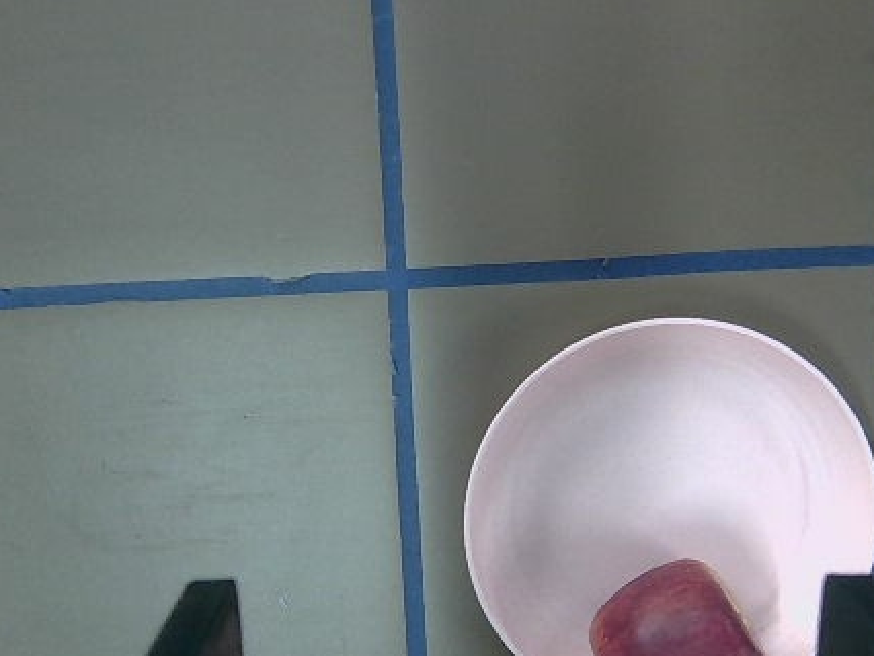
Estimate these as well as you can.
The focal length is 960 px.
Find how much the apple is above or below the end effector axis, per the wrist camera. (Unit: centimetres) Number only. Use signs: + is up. -13.4
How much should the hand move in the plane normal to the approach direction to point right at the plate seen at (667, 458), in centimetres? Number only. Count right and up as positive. (8.5, -6.8)
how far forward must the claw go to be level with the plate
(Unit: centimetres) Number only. 30.9
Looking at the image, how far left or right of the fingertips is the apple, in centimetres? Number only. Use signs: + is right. 8.0
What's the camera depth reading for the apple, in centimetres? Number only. 42.0
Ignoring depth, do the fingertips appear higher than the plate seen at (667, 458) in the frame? no
